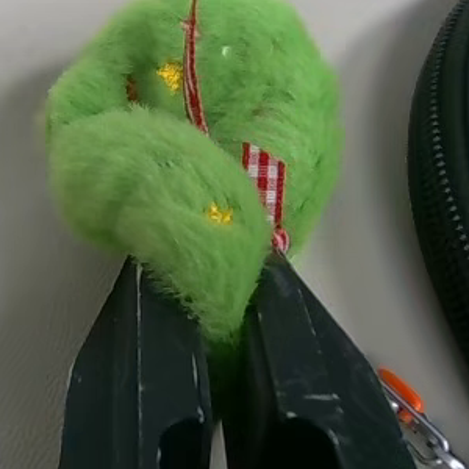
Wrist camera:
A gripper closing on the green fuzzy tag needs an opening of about 2.0in.
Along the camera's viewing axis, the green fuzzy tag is 3.3in out.
